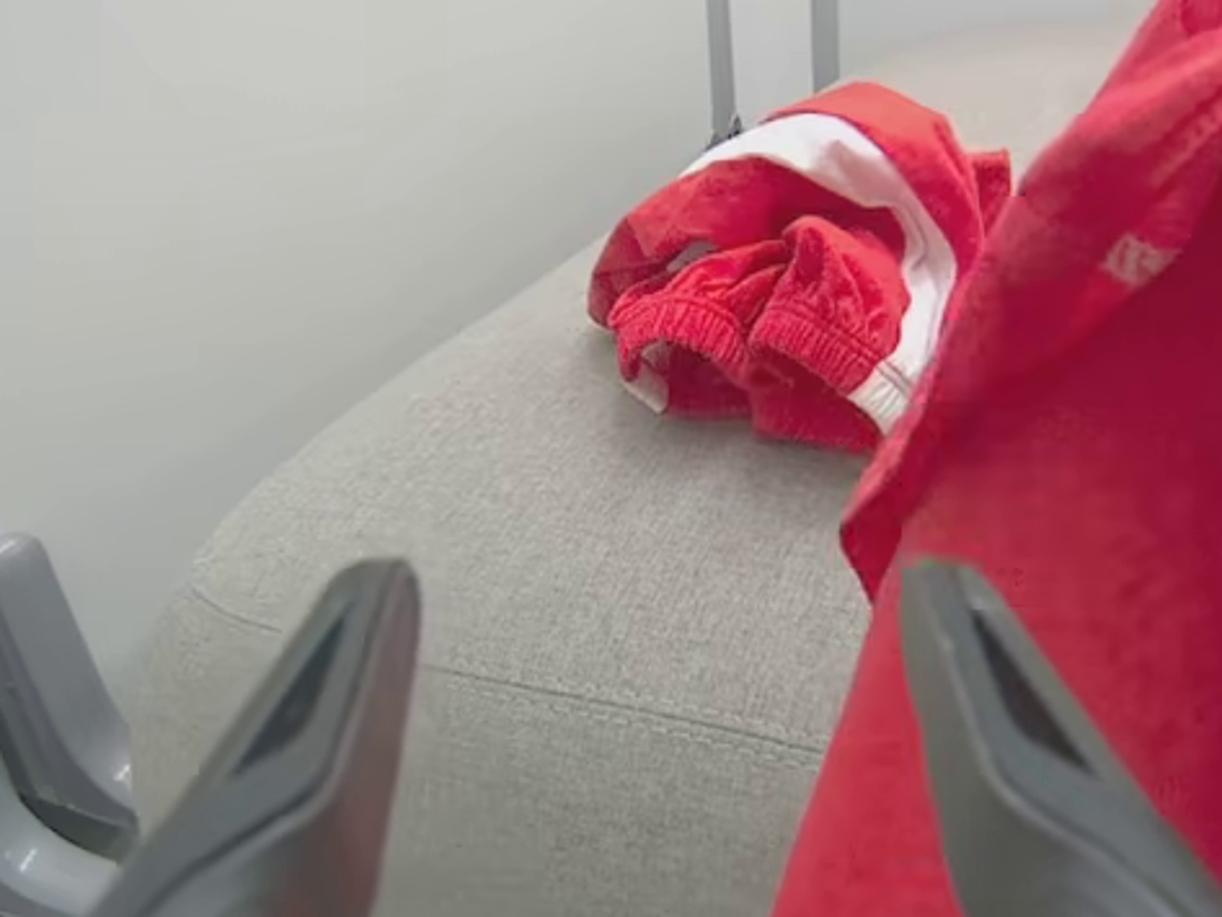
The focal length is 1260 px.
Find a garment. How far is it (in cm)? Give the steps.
Position in the image: (781, 267)
Edges: (713, 414), (869, 85)
Size in the image = sqrt((869 - 713)^2 + (414 - 85)^2) = 364 px
Real size: about 12.5 cm
Distance = focal length * real size / size in the image = 1260 * 12.5 / 364 = 43.3 cm
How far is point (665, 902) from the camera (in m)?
0.364
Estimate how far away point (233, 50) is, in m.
0.801
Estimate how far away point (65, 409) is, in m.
0.725
